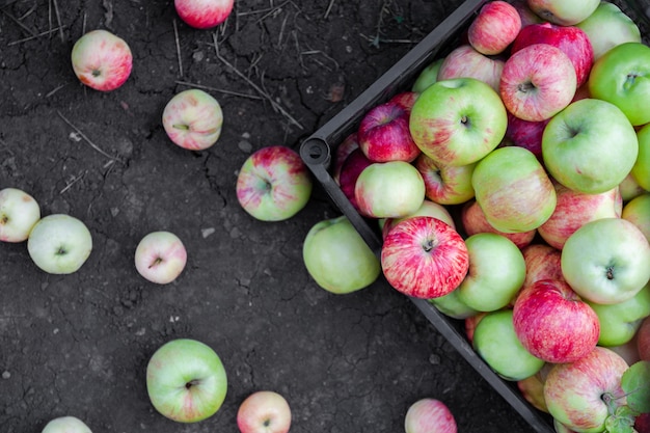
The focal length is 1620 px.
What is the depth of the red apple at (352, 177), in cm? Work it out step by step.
Opposite edges: (359, 148), (356, 209)
Real size: about 5.6 cm
Size in the image = sqrt((359 - 356)^2 + (209 - 148)^2) = 61 px
Depth = focal length * real size / size in the image = 1620 * 5.6 / 61 = 148.7 cm
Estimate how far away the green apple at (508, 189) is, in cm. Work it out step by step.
Opposite edges: (513, 146), (513, 233)
Real size: about 7.7 cm
Size in the image = 233 - 146 = 87 px
Depth = focal length * real size / size in the image = 1620 * 7.7 / 87 = 143.4 cm
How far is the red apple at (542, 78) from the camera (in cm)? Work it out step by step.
Opposite edges: (499, 83), (577, 82)
Real size: about 6.9 cm
Size in the image = sqrt((577 - 499)^2 + (83 - 82)^2) = 78 px
Depth = focal length * real size / size in the image = 1620 * 6.9 / 78 = 143.3 cm
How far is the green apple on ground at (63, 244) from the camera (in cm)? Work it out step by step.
Opposite edges: (26, 244), (92, 244)
Real size: about 6.4 cm
Size in the image = 92 - 26 = 66 px
Depth = focal length * real size / size in the image = 1620 * 6.4 / 66 = 157.1 cm
